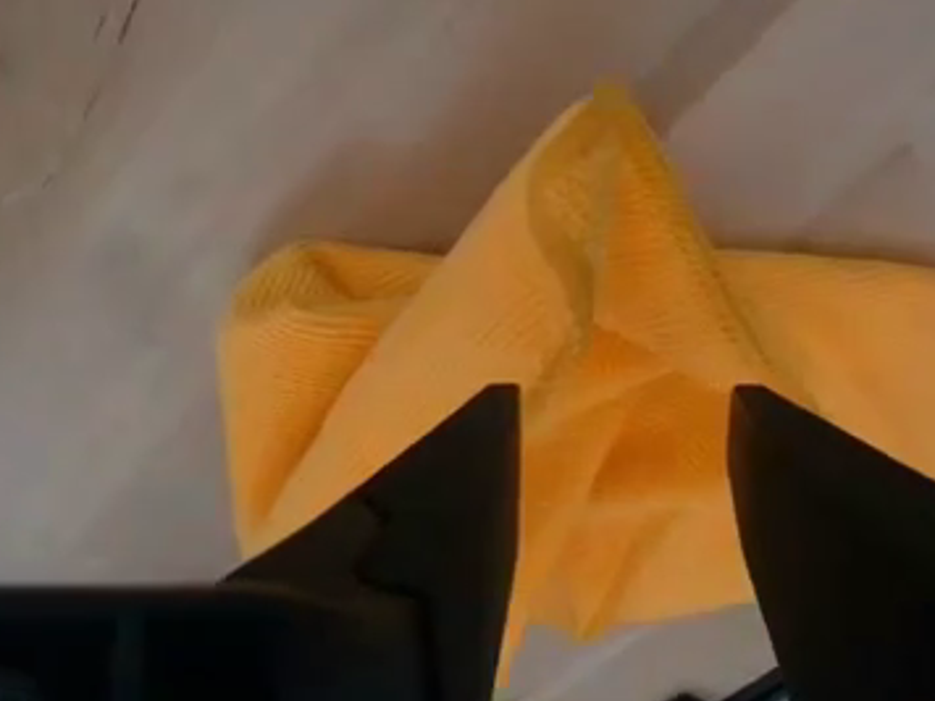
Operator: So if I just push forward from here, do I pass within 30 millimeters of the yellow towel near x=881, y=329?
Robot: no
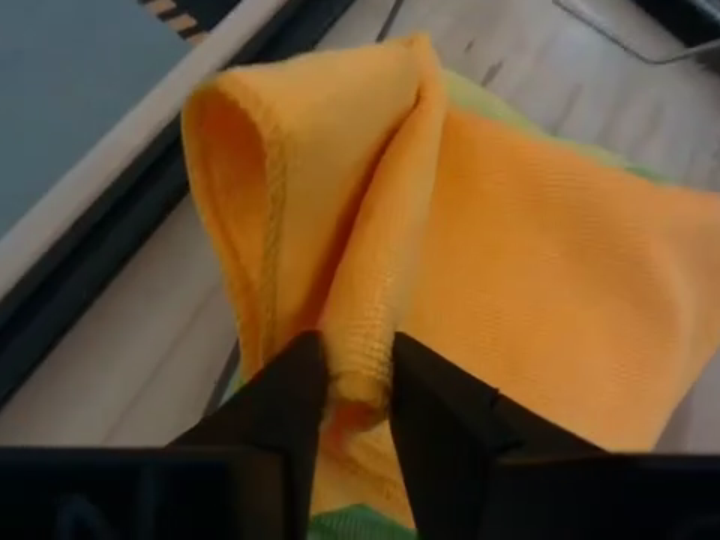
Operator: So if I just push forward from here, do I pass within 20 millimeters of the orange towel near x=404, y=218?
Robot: no
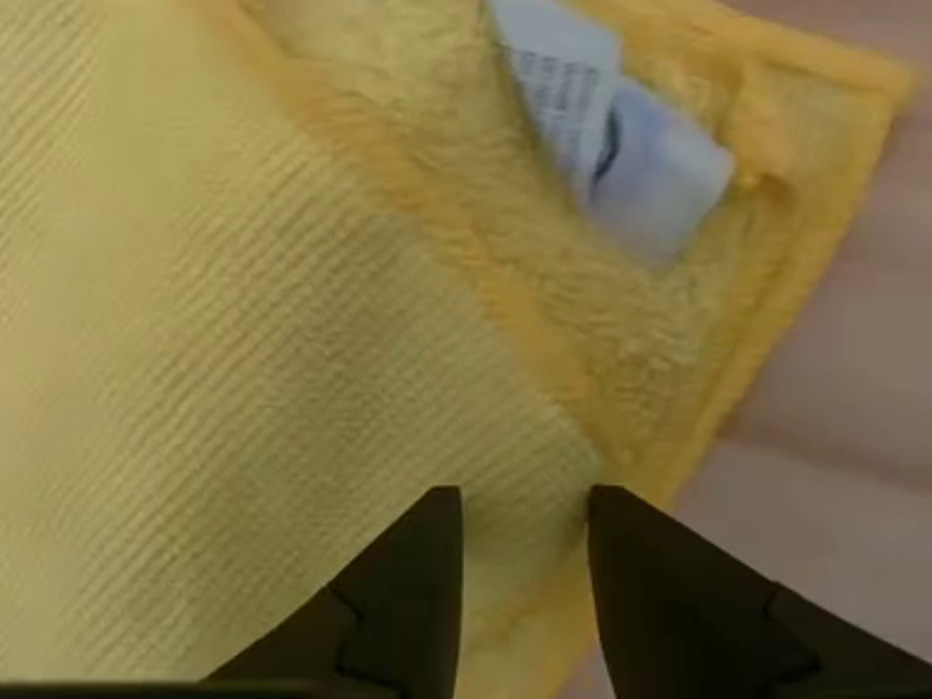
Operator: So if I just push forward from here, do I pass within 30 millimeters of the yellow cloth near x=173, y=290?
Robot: no
